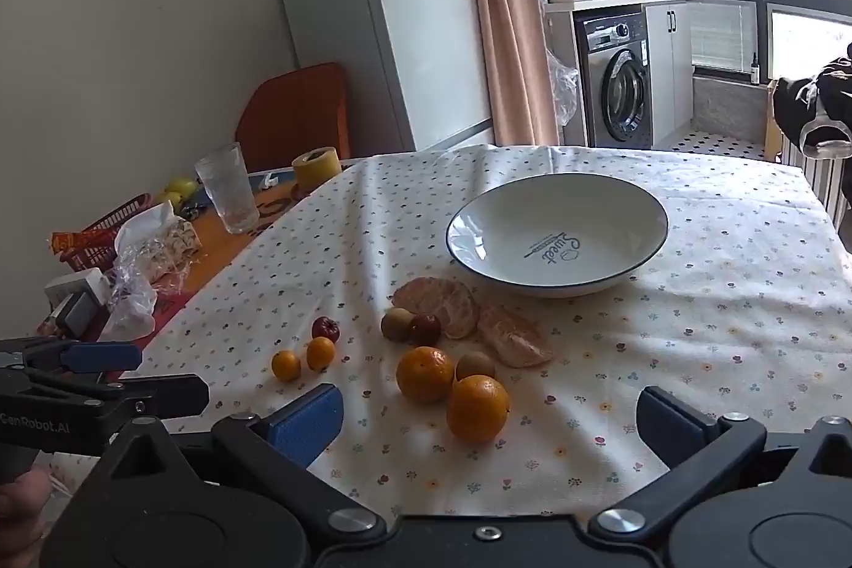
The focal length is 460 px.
Moving your eyes upward from the bottom of the picture, which do you hit first: the yellow tape roll or the whole orange at pixel (x=479, y=400)? the whole orange
Splitting the image down the middle and listing items per half, on which half's list, left or right, does the red basket at pixel (x=100, y=256) not appear? right
If a robot asked for the item further right, in the camera's view, chose wrongly, which did it take, the yellow tape roll or the whole orange at pixel (x=479, y=400)? the yellow tape roll
If the two were slid sideways, each keeping its distance from the camera, until they overlapped in the picture, which of the whole orange at pixel (x=479, y=400) or the yellow tape roll would be on top? the whole orange
Which piece, left or right, would the yellow tape roll land in if the picture were sliced top to bottom at a point between the yellow tape roll and the whole orange at pixel (x=479, y=400)? left
